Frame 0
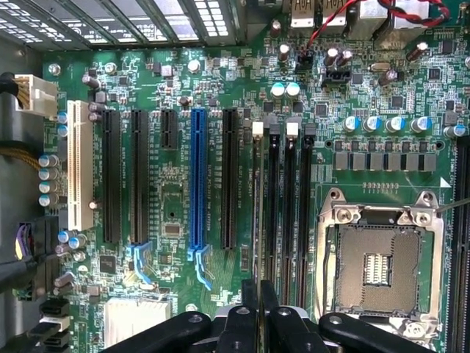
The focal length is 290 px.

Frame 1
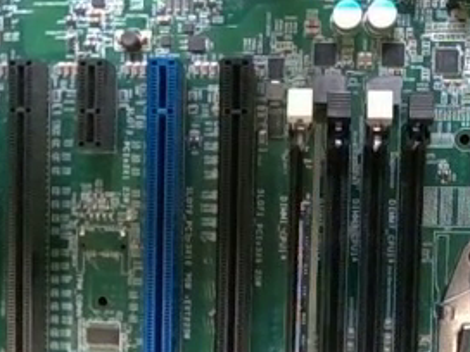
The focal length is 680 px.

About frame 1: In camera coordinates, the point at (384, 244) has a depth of 19 cm.
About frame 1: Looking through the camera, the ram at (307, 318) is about 19 cm away.
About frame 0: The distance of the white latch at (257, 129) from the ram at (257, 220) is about 6 cm.
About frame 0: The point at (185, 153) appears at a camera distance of 20 cm.
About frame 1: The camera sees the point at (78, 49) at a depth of 20 cm.
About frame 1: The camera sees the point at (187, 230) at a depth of 20 cm.
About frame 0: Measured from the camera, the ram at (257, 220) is 19 cm away.
